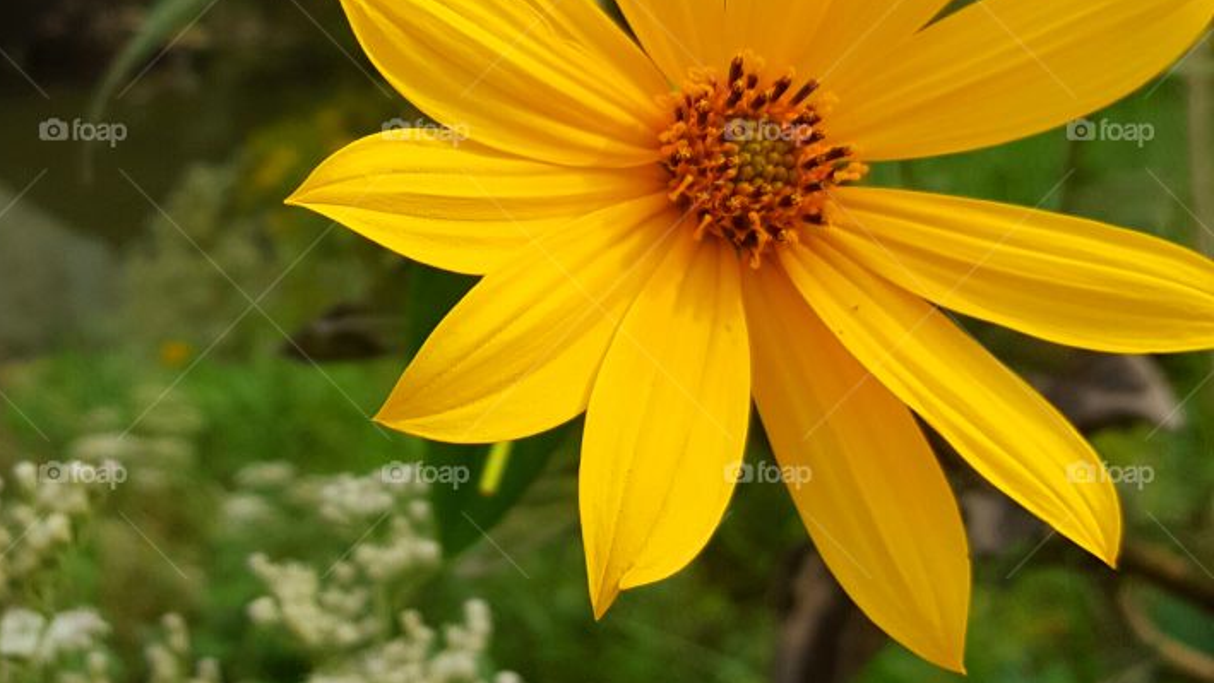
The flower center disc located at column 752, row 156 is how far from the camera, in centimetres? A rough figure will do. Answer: 19cm
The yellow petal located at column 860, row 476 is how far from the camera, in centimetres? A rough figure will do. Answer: 18cm
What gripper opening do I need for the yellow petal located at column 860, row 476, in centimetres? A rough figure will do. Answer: 1cm
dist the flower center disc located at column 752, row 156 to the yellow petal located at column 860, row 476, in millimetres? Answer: 27mm
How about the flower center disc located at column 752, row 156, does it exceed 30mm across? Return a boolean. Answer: False
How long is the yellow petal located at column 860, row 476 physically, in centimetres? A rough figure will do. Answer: 3cm
